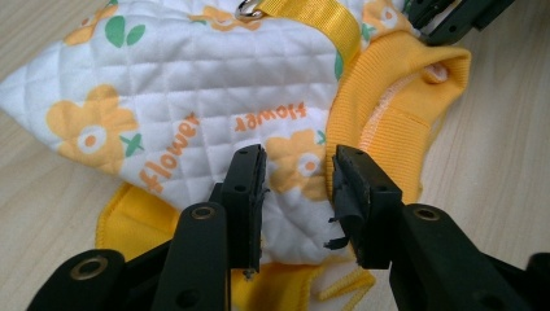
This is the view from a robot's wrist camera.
Does the garment @ (162,83) or pixel (516,121) sit farther from the camera?
pixel (516,121)
Between pixel (340,140) and the garment @ (162,83), how far is it? Round it.
around 3 inches
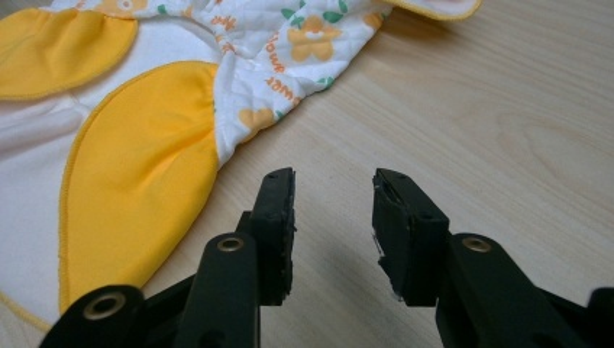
Does pixel (238,47) or pixel (301,170) sit farther from the camera?
pixel (238,47)
Between pixel (238,47) and the garment @ (145,145), how far is it? Round it.
around 3 inches
